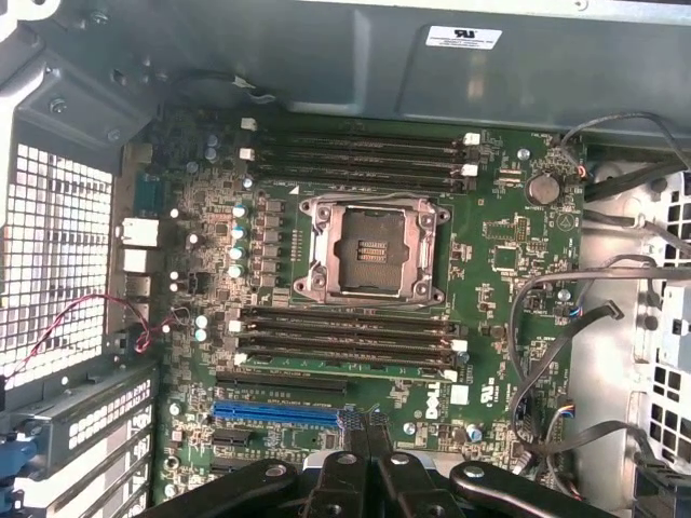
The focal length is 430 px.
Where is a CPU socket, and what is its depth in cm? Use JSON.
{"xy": [373, 242], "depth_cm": 29.4}
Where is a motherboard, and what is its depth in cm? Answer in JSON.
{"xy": [339, 272], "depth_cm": 29.3}
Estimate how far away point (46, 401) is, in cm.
21.0
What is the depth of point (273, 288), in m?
0.299
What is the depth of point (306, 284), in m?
0.297
